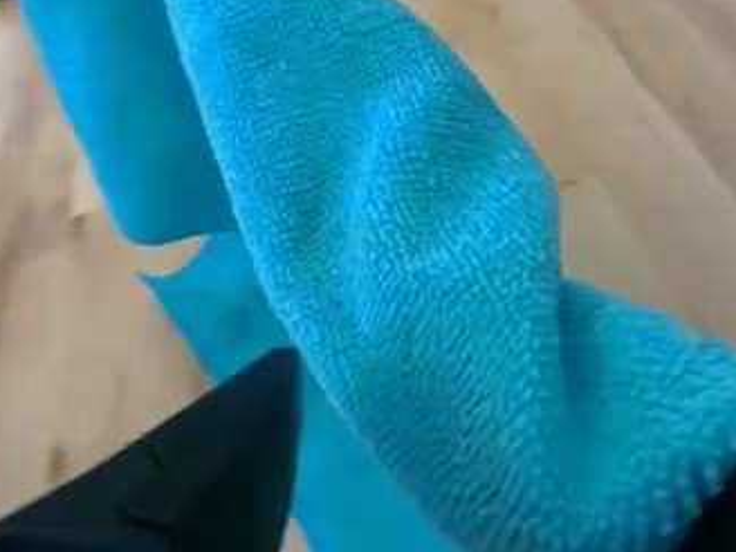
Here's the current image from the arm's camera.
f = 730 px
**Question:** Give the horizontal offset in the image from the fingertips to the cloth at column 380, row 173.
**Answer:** 0.011 metres left

